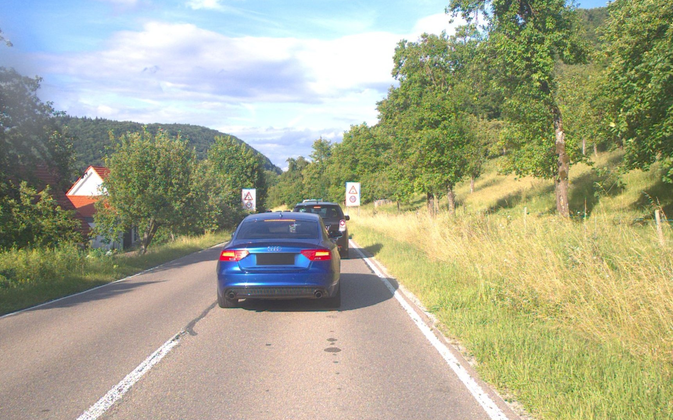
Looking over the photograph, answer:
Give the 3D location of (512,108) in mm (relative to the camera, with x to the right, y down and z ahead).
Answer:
(4592, -2527, 16393)

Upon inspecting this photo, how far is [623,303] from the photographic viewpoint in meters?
7.05

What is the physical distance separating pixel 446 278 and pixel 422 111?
1762 cm

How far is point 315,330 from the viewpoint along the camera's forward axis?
7.74 metres

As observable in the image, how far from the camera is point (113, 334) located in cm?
768

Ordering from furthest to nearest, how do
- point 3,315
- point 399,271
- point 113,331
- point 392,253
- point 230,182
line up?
point 230,182, point 392,253, point 399,271, point 3,315, point 113,331

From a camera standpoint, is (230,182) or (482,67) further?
(230,182)

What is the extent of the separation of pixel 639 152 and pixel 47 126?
12.6m

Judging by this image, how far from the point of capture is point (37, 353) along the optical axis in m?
6.70

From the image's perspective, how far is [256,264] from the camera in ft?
27.6

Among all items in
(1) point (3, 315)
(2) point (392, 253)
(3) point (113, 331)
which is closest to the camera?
(3) point (113, 331)

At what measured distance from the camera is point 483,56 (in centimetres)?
1566

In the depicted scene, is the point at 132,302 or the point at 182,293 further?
the point at 182,293

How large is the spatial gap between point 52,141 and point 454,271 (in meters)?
9.61

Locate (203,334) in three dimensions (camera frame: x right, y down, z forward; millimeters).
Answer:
(-1584, 1416, 7551)

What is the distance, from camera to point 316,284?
8.49 m

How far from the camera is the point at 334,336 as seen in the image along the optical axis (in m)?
7.43

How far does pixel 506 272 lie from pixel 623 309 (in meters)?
3.63

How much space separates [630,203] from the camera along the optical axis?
18118 mm

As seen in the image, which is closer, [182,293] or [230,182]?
[182,293]

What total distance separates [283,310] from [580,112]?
23386 mm

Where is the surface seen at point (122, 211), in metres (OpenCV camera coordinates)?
(-11.03, 0.10, 32.65)

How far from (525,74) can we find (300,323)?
34.5ft
